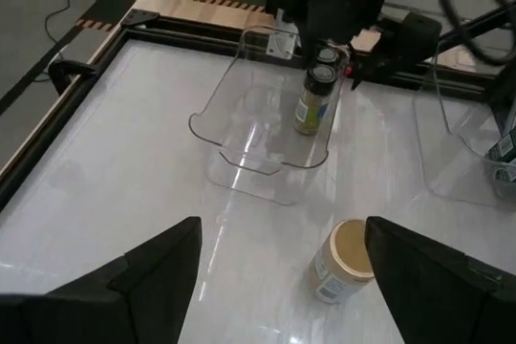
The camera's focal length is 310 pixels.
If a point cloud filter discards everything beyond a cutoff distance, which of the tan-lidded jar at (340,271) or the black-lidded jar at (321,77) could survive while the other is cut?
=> the tan-lidded jar
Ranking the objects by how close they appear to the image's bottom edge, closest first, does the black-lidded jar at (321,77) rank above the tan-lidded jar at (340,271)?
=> no
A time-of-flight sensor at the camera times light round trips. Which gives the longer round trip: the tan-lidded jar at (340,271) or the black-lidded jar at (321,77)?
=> the black-lidded jar
